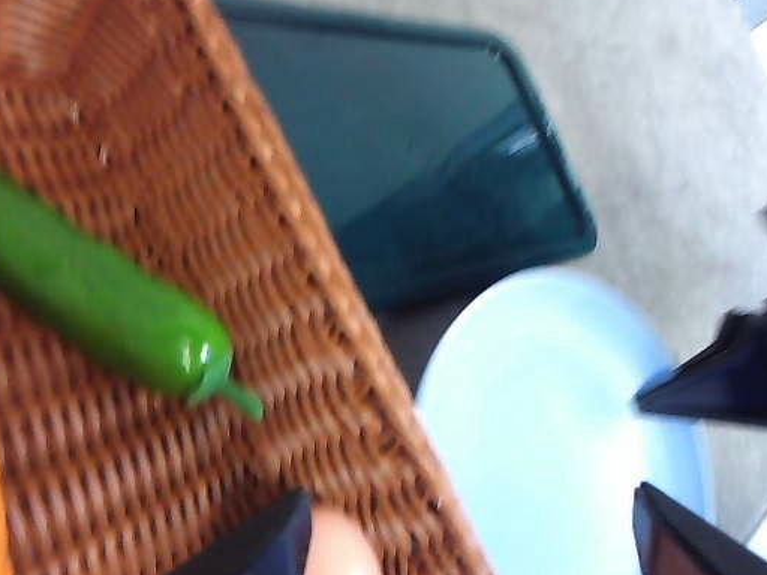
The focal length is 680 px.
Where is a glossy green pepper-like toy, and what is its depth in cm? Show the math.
Position in the image: (131, 321)
Opposite edges: (84, 351), (139, 266)
Size in pixels = √((139 - 84)² + (351 - 266)²) = 101 px
Actual size ≈ 3.0 cm
Distance from the camera = focal length · actual size / size in pixels = 680 · 3.0 / 101 = 20.2 cm
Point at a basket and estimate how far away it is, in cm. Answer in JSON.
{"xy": [128, 114], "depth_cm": 24.5}
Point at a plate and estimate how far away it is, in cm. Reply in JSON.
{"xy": [541, 436], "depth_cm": 36.3}
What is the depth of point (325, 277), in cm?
22.9
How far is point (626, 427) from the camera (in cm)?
39.9
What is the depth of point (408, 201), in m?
0.354
